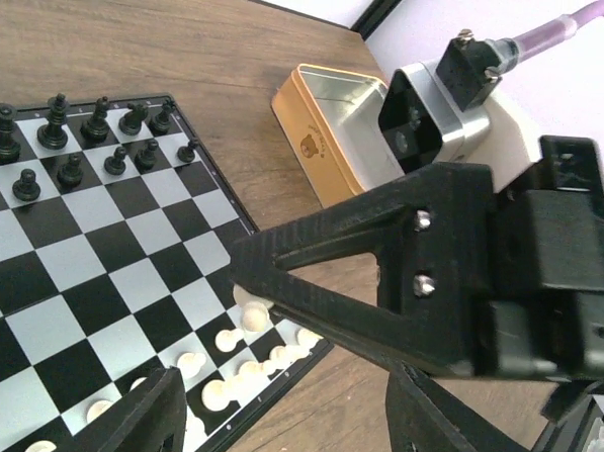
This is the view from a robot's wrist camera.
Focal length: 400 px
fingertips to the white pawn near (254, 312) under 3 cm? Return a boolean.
False
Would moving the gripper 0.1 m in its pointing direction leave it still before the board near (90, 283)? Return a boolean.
True
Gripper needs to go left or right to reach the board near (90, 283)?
It's left for the board near (90, 283).
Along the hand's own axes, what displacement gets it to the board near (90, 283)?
It's 12.7 cm to the left, 5.9 cm down and 15.2 cm forward in the gripper's frame.
